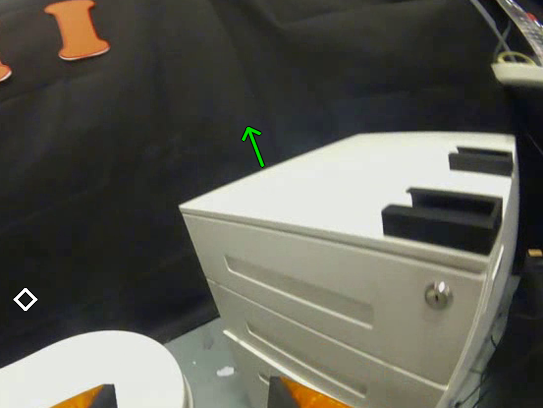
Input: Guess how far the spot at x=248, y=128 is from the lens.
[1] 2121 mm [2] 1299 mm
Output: [2] 1299 mm
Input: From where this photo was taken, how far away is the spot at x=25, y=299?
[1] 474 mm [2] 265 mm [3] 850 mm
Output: [3] 850 mm
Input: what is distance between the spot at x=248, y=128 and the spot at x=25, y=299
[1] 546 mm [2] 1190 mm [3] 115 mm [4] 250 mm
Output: [2] 1190 mm
